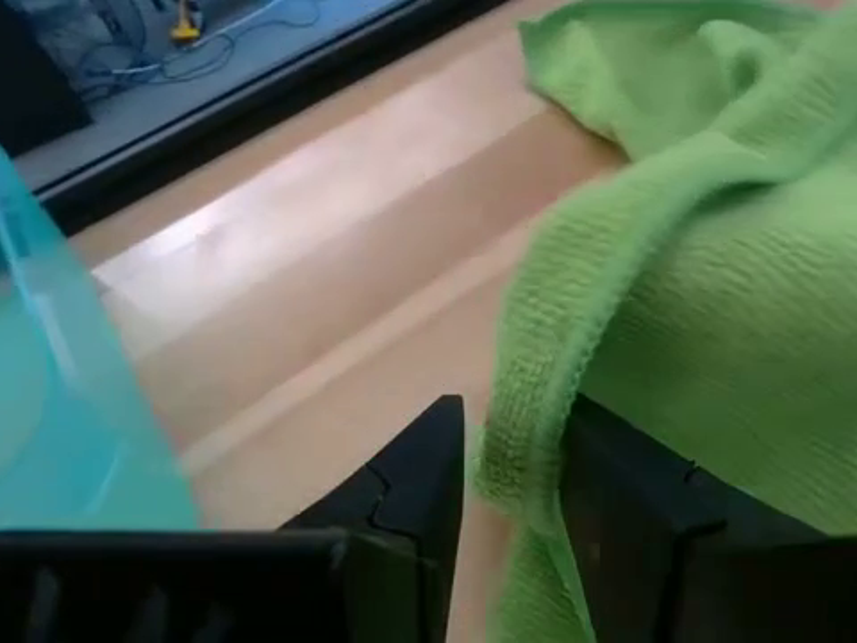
Q: Does the green towel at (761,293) lie closer than 3 cm to the tips of the claw?
A: no
